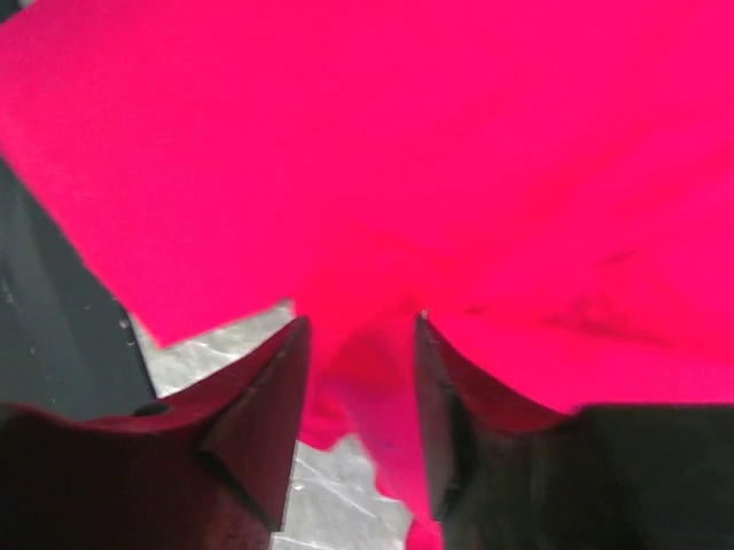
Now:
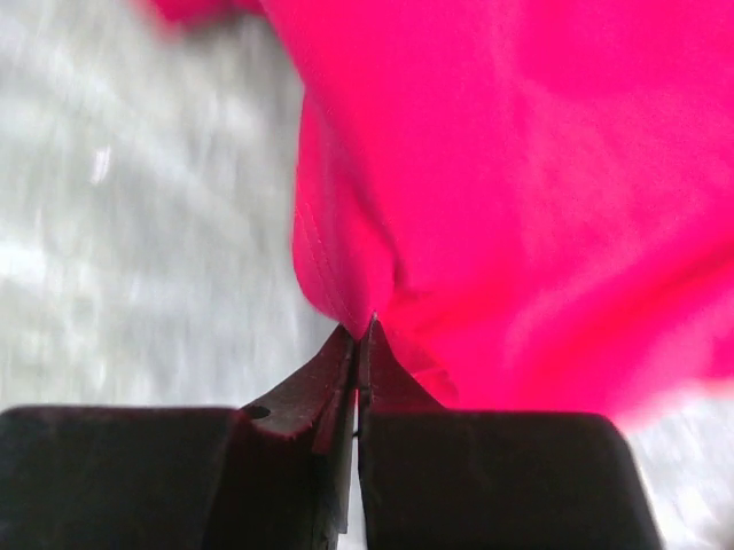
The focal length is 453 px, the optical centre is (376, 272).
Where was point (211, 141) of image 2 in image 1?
[351, 476]
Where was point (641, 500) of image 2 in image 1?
on the gripper
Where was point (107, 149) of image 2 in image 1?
[301, 482]
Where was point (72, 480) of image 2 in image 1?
on the gripper
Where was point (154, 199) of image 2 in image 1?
[323, 503]
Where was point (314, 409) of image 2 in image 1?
on the gripper
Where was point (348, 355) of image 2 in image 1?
on the gripper
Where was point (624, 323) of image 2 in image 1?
out of view
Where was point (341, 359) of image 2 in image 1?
on the gripper
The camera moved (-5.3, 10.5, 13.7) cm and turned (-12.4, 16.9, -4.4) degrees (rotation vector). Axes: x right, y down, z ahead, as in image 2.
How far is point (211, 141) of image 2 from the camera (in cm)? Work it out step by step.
In image 1: (351, 476)
Lens distortion: small
Without the rotation = (351, 476) rotated by (12.4, -16.9, 4.4) degrees = (205, 368)
Shift in y = 368 - 141 = 227 px
Pixels from centre = 368 - 272 = 96 px
Depth = (focal length · move down - pixels from centre · move ahead) / shift = (453 · 10.5 - 96 · 13.7) / 227 = (4756.5 - 1315.2) / 227 = 3441.3 / 227 = 15.2 cm
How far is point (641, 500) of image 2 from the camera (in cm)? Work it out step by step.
In image 1: it moves with the camera, so can't triangulate
Depth ≈ 3.0 cm
